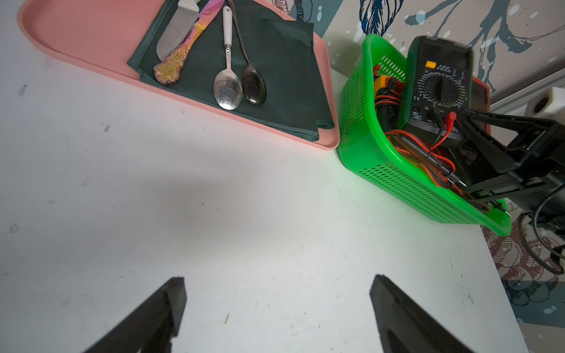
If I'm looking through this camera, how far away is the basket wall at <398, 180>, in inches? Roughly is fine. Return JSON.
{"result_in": 12}
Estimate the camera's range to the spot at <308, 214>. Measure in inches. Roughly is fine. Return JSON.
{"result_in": 10}
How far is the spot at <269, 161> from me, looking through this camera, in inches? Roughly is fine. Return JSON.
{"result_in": 10}
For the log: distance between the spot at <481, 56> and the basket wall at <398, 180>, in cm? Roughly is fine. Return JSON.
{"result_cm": 46}
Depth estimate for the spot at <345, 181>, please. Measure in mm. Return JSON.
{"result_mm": 325}
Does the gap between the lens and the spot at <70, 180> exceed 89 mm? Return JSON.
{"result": true}
